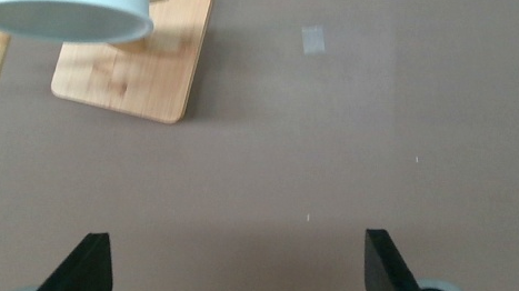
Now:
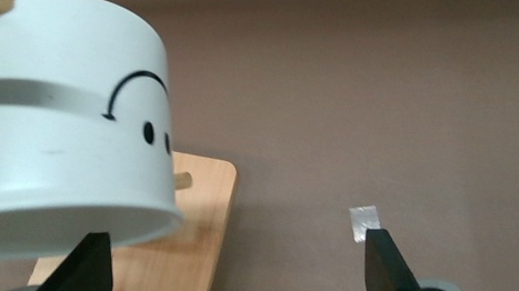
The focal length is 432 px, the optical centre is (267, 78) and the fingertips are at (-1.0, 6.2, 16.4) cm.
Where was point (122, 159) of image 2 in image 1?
out of view
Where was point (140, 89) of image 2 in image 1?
out of view
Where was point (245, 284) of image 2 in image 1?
[217, 83]
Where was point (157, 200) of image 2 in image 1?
[136, 9]
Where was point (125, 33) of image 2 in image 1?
out of view
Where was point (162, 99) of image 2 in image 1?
out of view
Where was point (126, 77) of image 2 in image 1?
out of view
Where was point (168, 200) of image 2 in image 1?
[144, 10]
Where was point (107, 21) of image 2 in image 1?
out of view
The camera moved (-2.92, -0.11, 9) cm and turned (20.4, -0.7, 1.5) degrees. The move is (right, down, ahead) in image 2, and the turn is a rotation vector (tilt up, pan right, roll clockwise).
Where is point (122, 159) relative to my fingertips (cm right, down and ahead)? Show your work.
In image 1: out of view, so can't triangulate
Depth: about 14.7 cm
Right of the camera = (x - centre x) * depth / focal length = (122 - 267) * 14.7 / 432 = -4.9 cm
Down from the camera = (y - centre y) * depth / focal length = (159 - 78) * 14.7 / 432 = 2.8 cm
From the fingertips = (right, down, depth) - fingertips = (-4.9, 2.8, 14.7) - (-1.0, 6.2, 16.4) = (-3.9, -3.4, -1.7) cm
Between the fingers? no
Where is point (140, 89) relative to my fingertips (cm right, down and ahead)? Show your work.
In image 1: out of view, so can't triangulate
Depth: about 16.4 cm
Right of the camera = (x - centre x) * depth / focal length = (140 - 267) * 16.4 / 432 = -4.8 cm
Down from the camera = (y - centre y) * depth / focal length = (89 - 78) * 16.4 / 432 = 0.4 cm
From the fingertips = (right, down, depth) - fingertips = (-4.8, 0.4, 16.4) - (-1.0, 6.2, 16.4) = (-3.8, -5.8, 0.0) cm
Between the fingers? no
